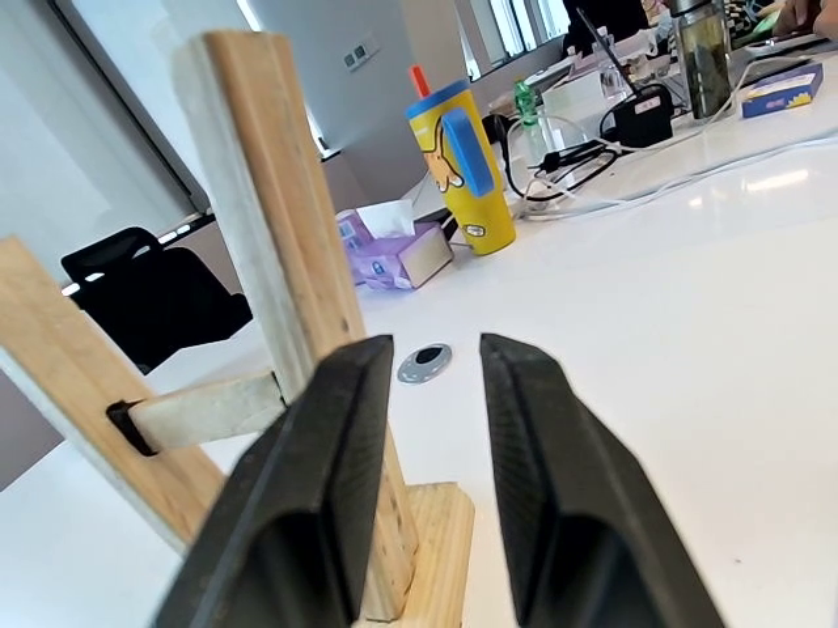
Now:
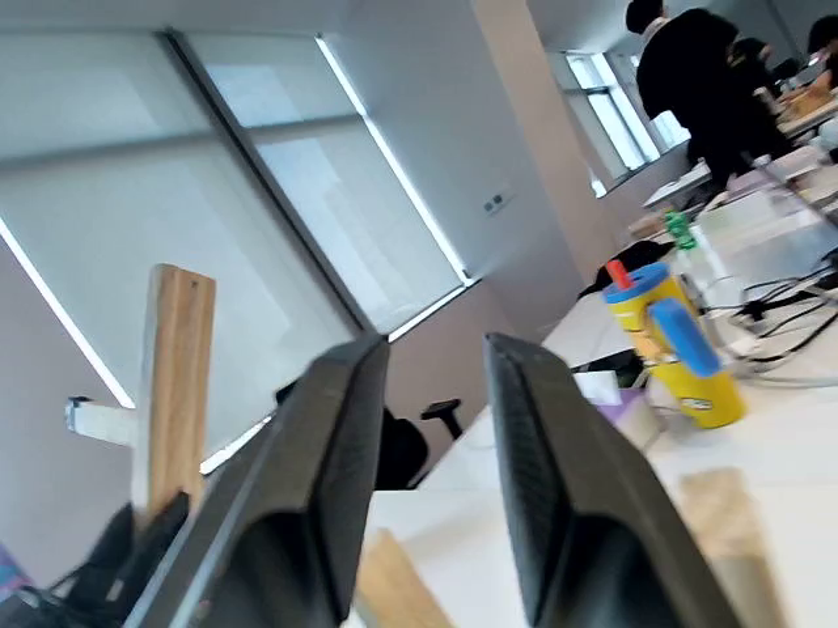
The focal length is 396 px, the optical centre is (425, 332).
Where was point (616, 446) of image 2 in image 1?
on the gripper
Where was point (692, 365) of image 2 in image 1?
[471, 186]
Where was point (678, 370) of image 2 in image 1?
[463, 195]
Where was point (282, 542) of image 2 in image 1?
on the gripper
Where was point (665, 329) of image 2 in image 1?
[453, 145]
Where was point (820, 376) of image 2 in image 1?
[577, 208]
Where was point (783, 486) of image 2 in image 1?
[519, 284]
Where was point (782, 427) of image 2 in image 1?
[536, 246]
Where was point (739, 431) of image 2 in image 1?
[506, 253]
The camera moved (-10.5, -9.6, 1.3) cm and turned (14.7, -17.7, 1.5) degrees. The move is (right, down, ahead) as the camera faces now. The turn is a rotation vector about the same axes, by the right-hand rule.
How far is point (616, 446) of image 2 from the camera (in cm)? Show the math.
Same point in image 1: it moves with the camera, so can't triangulate
Depth by eye: about 6.1 cm
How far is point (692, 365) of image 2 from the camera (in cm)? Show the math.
Same point in image 1: (471, 186)
Lens distortion: small
Corrected for the turn = (471, 186) rotated by (-14.7, 17.7, -1.5) degrees = (595, 284)
Shift in x = 595 - 692 = -97 px
Pixels from centre = 595 - 425 = 170 px
Depth = (focal length * move right - pixels from centre * move ahead) / shift = (396 * (-10.5) - 170 * 1.3) / (-97) = (-4158 - 221) / (-97) = -4379 / (-97) = 45.1 cm
